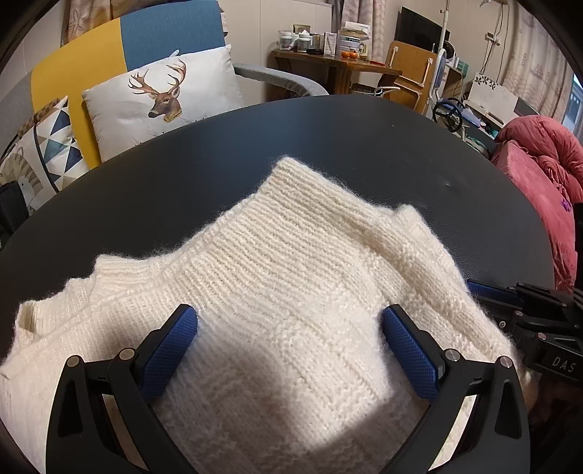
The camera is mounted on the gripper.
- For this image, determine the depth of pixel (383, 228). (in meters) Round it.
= 0.12
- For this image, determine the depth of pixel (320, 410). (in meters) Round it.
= 0.07
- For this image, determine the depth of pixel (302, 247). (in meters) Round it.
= 0.12
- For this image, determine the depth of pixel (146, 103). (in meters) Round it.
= 0.45
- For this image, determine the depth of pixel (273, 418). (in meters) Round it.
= 0.07
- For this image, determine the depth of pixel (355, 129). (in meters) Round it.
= 0.27
